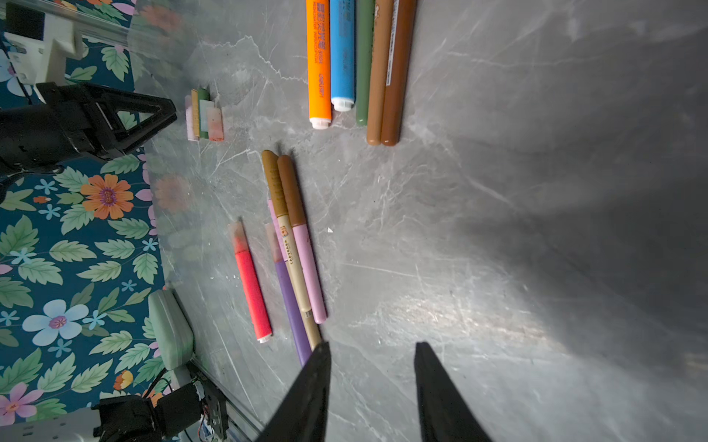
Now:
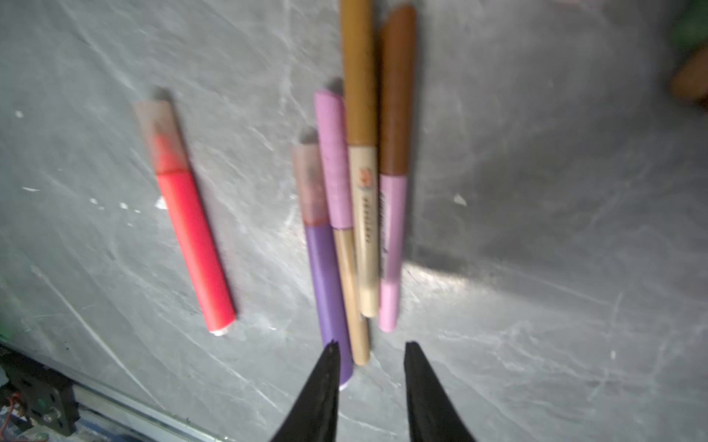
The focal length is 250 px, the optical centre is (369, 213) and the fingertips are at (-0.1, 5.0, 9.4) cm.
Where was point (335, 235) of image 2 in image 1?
[286, 265]
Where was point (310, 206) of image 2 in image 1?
[274, 252]
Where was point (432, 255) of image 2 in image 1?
[330, 267]
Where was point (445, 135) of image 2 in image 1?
[315, 199]
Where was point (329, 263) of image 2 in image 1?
[287, 284]
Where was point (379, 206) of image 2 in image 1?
[295, 243]
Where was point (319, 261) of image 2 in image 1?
[282, 282]
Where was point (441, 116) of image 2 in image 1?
[311, 191]
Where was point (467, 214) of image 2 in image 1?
[334, 237]
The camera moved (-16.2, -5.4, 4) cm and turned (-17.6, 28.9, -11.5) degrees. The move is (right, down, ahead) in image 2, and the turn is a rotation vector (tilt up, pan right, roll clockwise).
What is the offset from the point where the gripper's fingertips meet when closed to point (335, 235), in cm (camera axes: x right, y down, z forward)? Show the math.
Same point in image 1: (286, 265)
Lens distortion: small
Without the rotation = (286, 265) rotated by (17.6, -28.9, 11.5) degrees = (95, 150)
Shift in x = 95 - 335 = -240 px
Pixels from centre = 95 - 369 = -274 px
Depth = (focal length * move right - pixels from centre * move ahead) / shift = (250 * (-16.2) - (-274) * 4) / (-240) = (-4050 - (-1096)) / (-240) = -2954 / (-240) = 12.3 cm
Right of the camera = (x - centre x) * depth / focal length = (335 - 369) * 12.3 / 250 = -1.7 cm
Down from the camera = (y - centre y) * depth / focal length = (235 - 213) * 12.3 / 250 = 1.1 cm
Offset = (right, down, depth) - fingertips = (-1.7, 1.1, 12.3) - (-0.1, 5.0, 9.4) = (-1.6, -3.9, 2.9) cm
Would closing now pinch that exact spot? no
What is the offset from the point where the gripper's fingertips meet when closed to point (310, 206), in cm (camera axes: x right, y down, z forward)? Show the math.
Same point in image 1: (274, 252)
Lens distortion: small
Without the rotation = (274, 252) rotated by (17.6, -28.9, 11.5) degrees = (70, 127)
Shift in x = 70 - 310 = -240 px
Pixels from centre = 70 - 369 = -299 px
Depth = (focal length * move right - pixels from centre * move ahead) / shift = (250 * (-16.2) - (-299) * 4) / (-240) = (-4050 - (-1196)) / (-240) = -2854 / (-240) = 11.9 cm
Right of the camera = (x - centre x) * depth / focal length = (310 - 369) * 11.9 / 250 = -2.8 cm
Down from the camera = (y - centre y) * depth / focal length = (206 - 213) * 11.9 / 250 = -0.3 cm
Offset = (right, down, depth) - fingertips = (-2.8, -0.3, 11.9) - (-0.1, 5.0, 9.4) = (-2.7, -5.3, 2.5) cm
Would closing now pinch that exact spot? no
